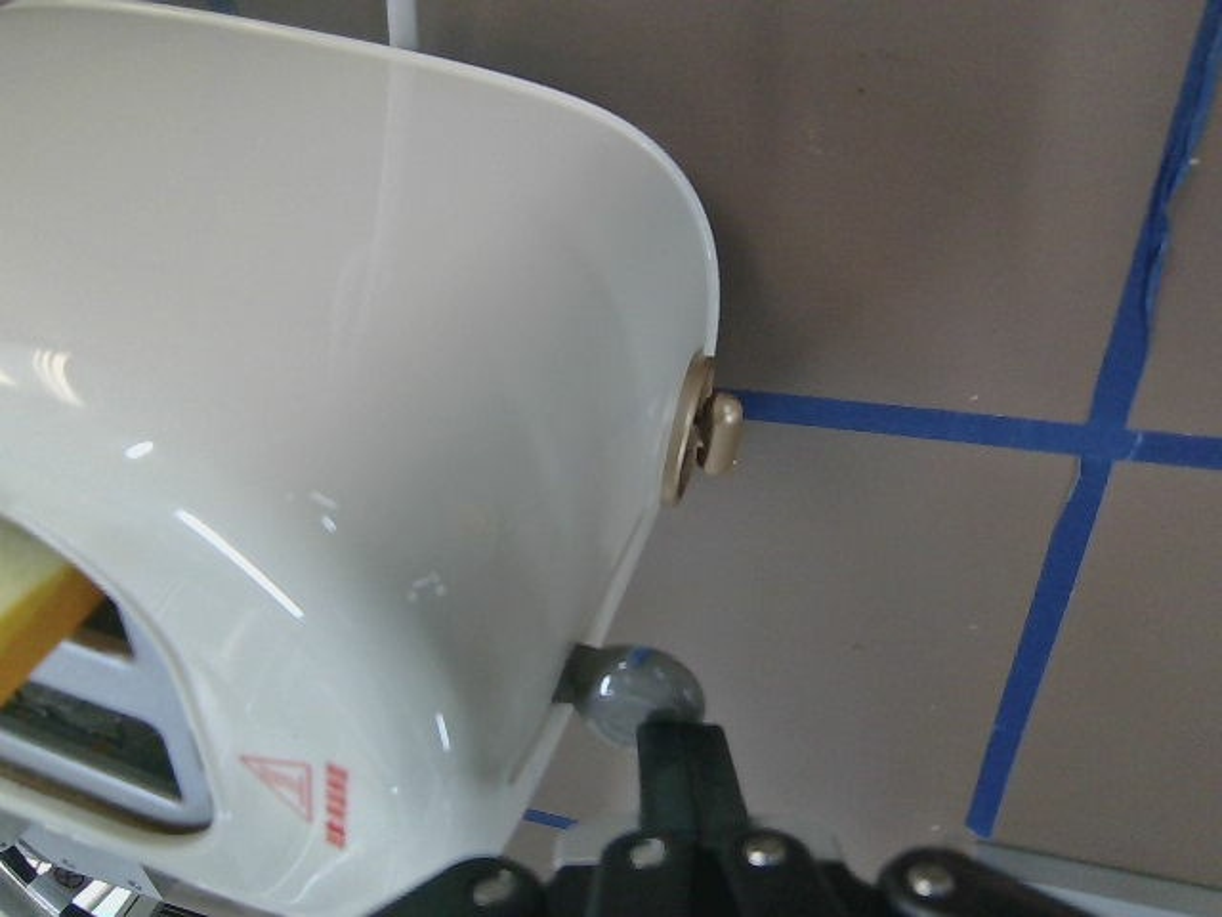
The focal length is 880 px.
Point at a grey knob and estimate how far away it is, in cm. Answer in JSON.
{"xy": [623, 692], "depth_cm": 16.0}
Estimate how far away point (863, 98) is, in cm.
20.7
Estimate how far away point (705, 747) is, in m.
0.15
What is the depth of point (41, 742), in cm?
17.5
